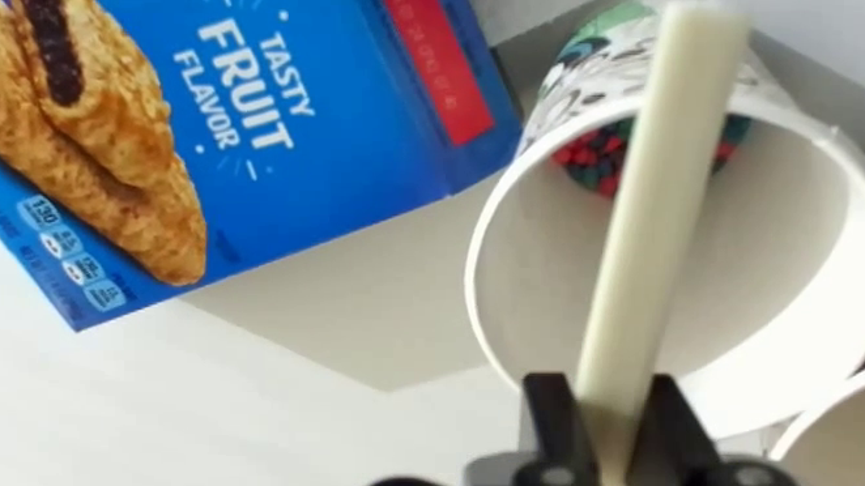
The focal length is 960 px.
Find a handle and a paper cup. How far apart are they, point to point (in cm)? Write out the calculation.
Handle: at (664, 194), depth ≈ 13.6 cm
Paper cup: at (806, 246), depth ≈ 23.3 cm
Gap across the image ≈ 5.9 cm
Depth gap = 23.3 - 13.6 = 9.7 cm
Total distance = √(gap across the image² + depth gap²) = √(5.9² + 9.7²) = 11.4 cm
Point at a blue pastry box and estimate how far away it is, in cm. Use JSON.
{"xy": [310, 75], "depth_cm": 26.0}
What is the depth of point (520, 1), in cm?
26.9
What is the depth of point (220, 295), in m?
0.36
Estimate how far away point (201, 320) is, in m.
0.37
